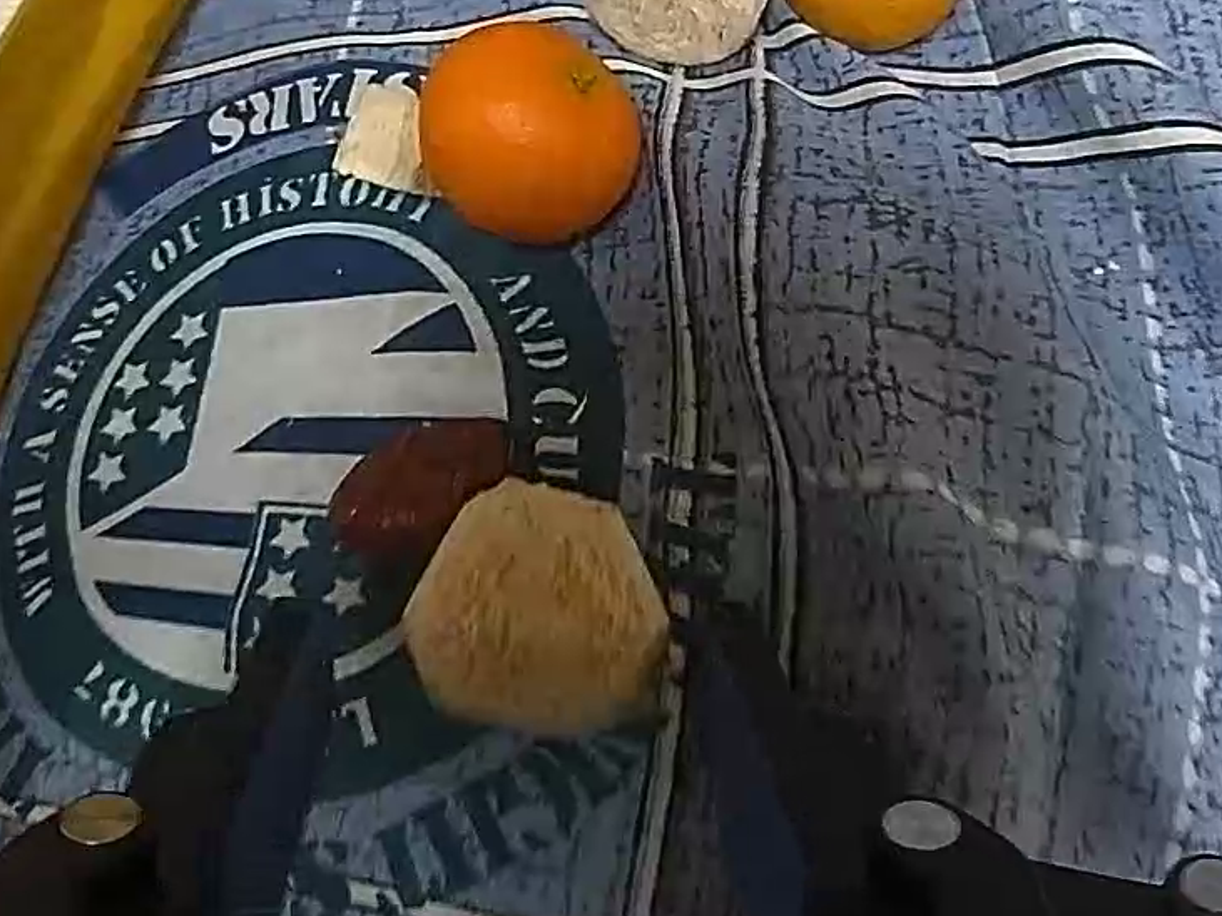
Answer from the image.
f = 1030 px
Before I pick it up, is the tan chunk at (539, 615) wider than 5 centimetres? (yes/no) no
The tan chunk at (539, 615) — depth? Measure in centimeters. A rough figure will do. 11 centimetres
